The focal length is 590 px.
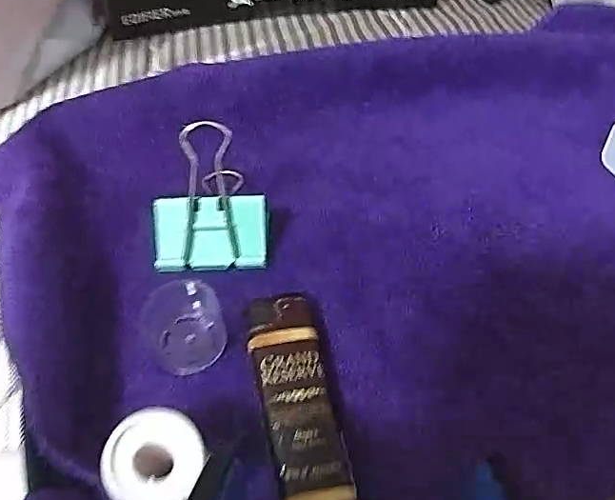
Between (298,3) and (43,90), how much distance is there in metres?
0.162

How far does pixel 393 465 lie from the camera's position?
0.564ft

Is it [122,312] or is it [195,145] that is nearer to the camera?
[122,312]

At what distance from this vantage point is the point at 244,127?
0.845 ft

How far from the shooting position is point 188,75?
24.7 centimetres

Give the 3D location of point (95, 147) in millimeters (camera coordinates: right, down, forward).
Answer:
(-91, -46, 239)

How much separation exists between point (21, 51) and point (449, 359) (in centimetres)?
27.0

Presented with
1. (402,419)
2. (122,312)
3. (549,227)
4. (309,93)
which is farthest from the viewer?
(309,93)

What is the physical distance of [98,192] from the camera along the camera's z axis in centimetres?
23.4

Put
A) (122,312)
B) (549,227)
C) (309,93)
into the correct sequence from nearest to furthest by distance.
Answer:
1. (122,312)
2. (549,227)
3. (309,93)

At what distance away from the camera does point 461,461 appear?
0.565ft

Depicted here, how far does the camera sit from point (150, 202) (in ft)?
0.788

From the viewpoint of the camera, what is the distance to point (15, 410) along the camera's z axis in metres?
0.192

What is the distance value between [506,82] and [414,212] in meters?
0.099

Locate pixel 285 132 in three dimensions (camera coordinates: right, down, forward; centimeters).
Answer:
(-1.1, -5.3, 26.2)

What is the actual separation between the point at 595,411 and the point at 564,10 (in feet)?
0.760

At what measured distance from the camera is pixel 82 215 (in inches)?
8.82

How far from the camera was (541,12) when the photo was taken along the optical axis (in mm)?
370

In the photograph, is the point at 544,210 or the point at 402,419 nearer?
the point at 402,419

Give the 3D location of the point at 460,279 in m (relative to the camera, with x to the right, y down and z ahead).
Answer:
(0.058, 0.011, 0.216)

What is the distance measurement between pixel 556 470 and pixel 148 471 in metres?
0.127

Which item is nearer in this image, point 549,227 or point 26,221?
point 26,221

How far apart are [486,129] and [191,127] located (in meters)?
0.138
